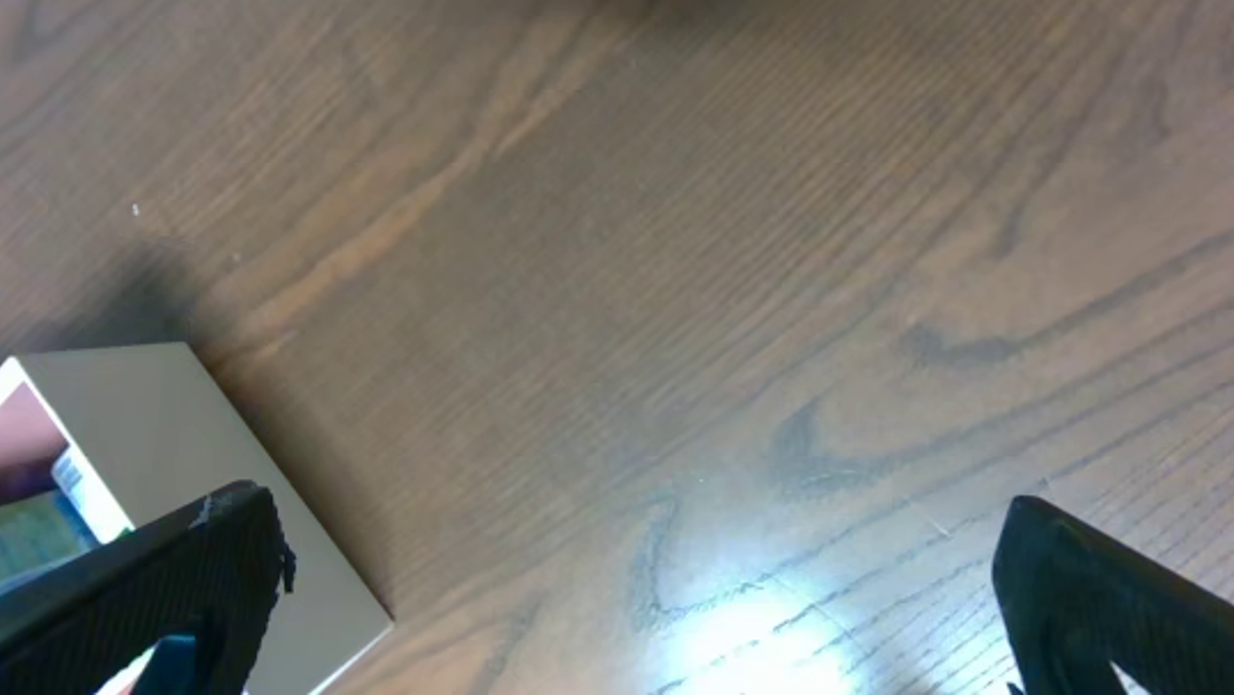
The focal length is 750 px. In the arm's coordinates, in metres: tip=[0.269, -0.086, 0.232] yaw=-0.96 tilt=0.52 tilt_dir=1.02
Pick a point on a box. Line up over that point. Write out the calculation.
Box: pixel (202, 469)
Going straight down, the gripper lands at: (754, 381)
Error right in the image ≈ -0.252 m
Error up in the image ≈ -0.043 m
Image right, in the arm's axes = (cos(yaw), sin(yaw)) = (cos(-0.96), sin(-0.96)) = (0.574, -0.819)
Image up, in the arm's axes = (-sin(yaw), cos(yaw)) = (0.819, 0.574)
Move = error right × image right + error up × image up = -0.252 × (0.574, -0.819) + (-0.043) × (0.819, 0.574) = (-0.180, 0.182) m
Goal = tip + move = (0.269, -0.086) + (-0.180, 0.182) = (0.089, 0.096) m
Distance to move = √((-0.180)² + 0.182²) = 0.256 m
Lined up before moving (within 0.02 m)? 0.256 ≥ 0.02, so no
